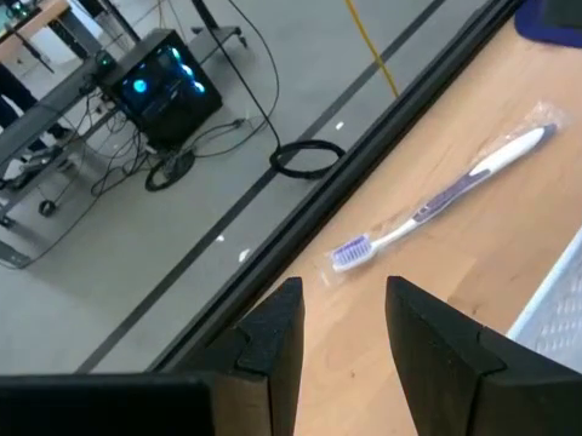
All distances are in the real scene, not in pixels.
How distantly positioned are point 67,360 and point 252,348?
1.931 meters

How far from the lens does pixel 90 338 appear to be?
1.678m

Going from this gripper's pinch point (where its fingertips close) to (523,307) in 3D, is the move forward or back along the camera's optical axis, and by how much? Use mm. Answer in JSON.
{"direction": "forward", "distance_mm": 101}

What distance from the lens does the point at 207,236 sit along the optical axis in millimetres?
1720

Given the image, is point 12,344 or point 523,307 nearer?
point 523,307

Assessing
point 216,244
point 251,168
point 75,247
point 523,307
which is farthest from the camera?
point 75,247

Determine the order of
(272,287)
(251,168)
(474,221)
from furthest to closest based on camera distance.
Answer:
1. (251,168)
2. (272,287)
3. (474,221)

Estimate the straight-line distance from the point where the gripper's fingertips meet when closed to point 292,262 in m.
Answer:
0.192

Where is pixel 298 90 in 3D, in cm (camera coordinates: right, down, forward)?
(4.3, -68.3, 210.1)

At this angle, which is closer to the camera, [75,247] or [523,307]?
[523,307]

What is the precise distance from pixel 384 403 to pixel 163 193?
2.037 m

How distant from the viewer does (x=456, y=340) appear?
0.068m

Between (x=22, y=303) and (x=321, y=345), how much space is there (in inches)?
92.63

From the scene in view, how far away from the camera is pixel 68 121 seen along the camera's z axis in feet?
8.278

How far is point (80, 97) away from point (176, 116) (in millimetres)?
506

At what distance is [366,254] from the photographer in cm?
26.4

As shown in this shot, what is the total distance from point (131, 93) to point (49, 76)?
3.158ft

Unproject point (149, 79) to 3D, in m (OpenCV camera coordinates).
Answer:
(-0.765, -0.753, 2.155)

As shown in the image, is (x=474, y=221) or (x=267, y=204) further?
(x=267, y=204)

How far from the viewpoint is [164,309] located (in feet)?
5.169

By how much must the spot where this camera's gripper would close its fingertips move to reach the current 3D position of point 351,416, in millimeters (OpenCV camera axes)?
(20, 91, 108)

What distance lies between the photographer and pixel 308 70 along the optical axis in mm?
2178

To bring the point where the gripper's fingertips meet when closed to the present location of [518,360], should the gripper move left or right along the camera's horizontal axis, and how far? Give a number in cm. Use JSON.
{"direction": "right", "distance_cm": 2.2}

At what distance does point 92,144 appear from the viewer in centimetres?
276.4

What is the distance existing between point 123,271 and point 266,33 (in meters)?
1.866

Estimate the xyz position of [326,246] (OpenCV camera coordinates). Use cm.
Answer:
(2.7, 2.1, 29.4)

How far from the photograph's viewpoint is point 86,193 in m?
2.504
